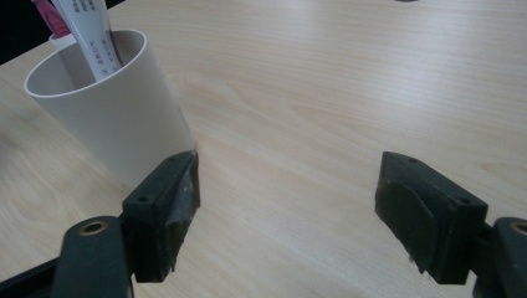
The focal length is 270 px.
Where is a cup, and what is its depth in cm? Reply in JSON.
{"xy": [119, 113], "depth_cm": 16.7}
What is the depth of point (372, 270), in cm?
14.9
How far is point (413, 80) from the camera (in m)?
0.24
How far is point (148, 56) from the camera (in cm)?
17.0
